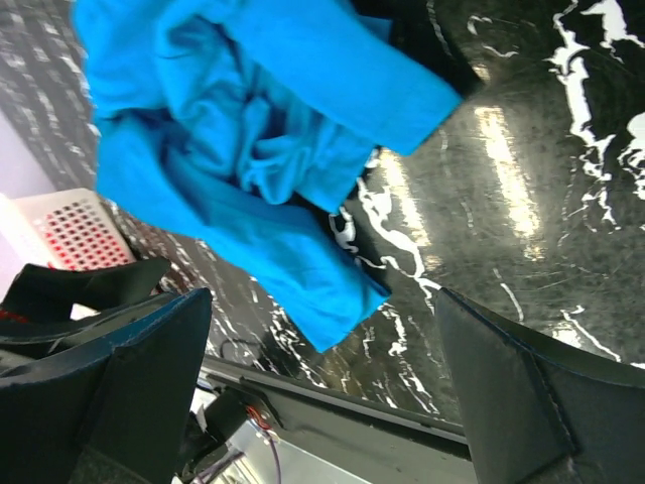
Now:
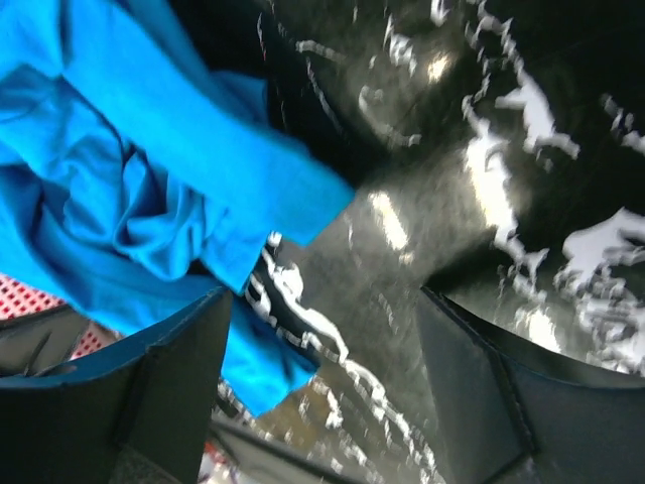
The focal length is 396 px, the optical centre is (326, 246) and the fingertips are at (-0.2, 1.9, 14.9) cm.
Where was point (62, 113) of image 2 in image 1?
[212, 56]
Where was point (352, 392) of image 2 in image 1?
[421, 313]
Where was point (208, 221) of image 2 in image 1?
[317, 147]
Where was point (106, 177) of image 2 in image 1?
[231, 115]
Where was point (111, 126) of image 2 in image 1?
[241, 71]
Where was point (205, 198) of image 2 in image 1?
[319, 123]
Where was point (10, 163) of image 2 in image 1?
[146, 109]
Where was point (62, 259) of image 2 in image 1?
[187, 186]
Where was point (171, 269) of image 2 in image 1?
[278, 193]
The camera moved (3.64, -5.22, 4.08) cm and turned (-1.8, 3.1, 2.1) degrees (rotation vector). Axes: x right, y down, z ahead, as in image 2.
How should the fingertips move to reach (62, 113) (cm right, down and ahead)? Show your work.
In image 1: (212, 56)
Lens distortion: small
Corrected for the turn = (212, 56) rotated by (1.8, -3.1, -2.1) degrees = (179, 42)
Parallax in x = 179 - 62 = 117 px
Pixels from centre = 179 - 326 = -147 px
Depth = (focal length · move right - pixels from centre · move ahead) / parallax = (396 · 3.64 - (-147) · 4.08) / 117 = (1441.44 - (-599.76)) / 117 = 2041.2 / 117 = 17.4 cm
Right of the camera ≈ -11.8 cm
Down from the camera ≈ -5.9 cm
Offset = (right, down, depth) - fingertips = (-11.8, -5.9, 17.4) - (-0.2, 1.9, 14.9) = (-11.6, -7.8, 2.5) cm
Between the fingers? no
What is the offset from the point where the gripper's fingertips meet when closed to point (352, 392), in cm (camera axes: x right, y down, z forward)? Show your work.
In image 1: (421, 313)
Lens distortion: small
Corrected for the turn = (421, 313) rotated by (1.8, -3.1, -2.1) degrees = (400, 296)
Parallax in y = 296 - 392 = -96 px
Pixels from centre = 296 - 246 = 50 px
Depth = (focal length · move down - pixels from centre · move ahead) / parallax = (396 · (-5.22) - 50 · 4.08) / (-96) = (-2067.12 - 204) / (-96) = -2271.12 / (-96) = 23.7 cm
Right of the camera = (x - centre x) · depth / focal length = (352 - 326) · 23.7 / 396 = 1.6 cm
Down from the camera = (y - centre y) · depth / focal length = (392 - 246) · 23.7 / 396 = 8.7 cm
Offset = (right, down, depth) - fingertips = (1.6, 8.7, 23.7) - (-0.2, 1.9, 14.9) = (1.8, 6.8, 8.8) cm
Between the fingers? no
